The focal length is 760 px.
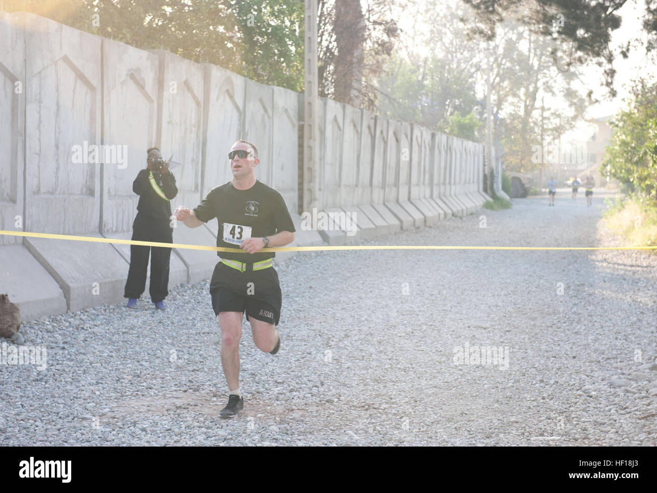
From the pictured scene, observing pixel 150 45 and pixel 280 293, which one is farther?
pixel 150 45

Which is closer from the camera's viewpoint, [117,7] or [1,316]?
[1,316]

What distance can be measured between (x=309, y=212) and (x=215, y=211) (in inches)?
435

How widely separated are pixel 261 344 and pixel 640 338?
4.32 m

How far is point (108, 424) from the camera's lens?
484cm

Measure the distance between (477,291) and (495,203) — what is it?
27.5 m

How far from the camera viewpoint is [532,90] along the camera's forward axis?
69056 mm

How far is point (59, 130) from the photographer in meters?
9.13

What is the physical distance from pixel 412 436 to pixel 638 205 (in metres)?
17.2

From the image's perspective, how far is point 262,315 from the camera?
5258mm

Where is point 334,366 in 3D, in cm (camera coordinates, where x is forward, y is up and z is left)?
(650, -103, -5)

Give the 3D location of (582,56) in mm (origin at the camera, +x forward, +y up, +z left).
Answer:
(14717, 3684, -4925)

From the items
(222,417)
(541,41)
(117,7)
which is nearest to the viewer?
(222,417)

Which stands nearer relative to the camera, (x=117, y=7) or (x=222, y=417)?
(x=222, y=417)

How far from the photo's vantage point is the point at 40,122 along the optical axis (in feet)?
28.9

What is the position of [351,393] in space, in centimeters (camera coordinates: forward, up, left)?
(568, -110, -17)

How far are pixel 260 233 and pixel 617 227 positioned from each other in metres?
17.6

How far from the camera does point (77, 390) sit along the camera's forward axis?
5.64 metres

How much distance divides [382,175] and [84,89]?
13.7 metres

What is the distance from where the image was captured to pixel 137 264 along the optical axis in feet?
29.2

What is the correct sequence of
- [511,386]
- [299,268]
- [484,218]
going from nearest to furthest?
[511,386] < [299,268] < [484,218]

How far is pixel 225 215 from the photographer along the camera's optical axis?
17.3 feet

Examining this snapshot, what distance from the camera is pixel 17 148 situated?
841cm
